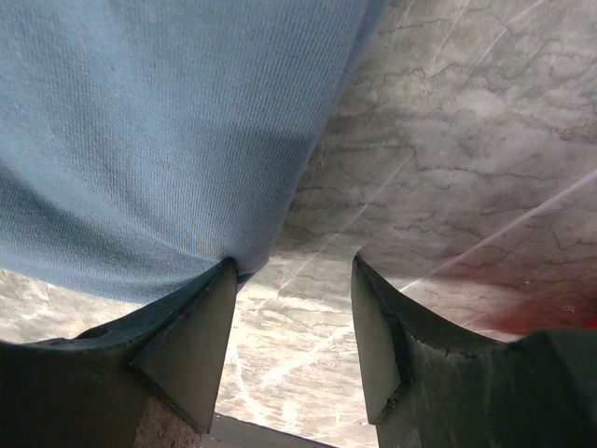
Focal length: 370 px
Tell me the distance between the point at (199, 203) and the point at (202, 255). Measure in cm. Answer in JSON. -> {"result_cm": 2.7}
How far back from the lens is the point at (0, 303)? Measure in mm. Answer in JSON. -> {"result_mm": 261}
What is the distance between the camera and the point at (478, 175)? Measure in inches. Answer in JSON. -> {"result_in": 4.3}
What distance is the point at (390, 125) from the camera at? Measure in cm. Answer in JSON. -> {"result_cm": 10.5}
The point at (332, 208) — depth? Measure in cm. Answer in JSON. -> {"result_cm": 13.1}
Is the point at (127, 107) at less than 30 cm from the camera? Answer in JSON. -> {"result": true}
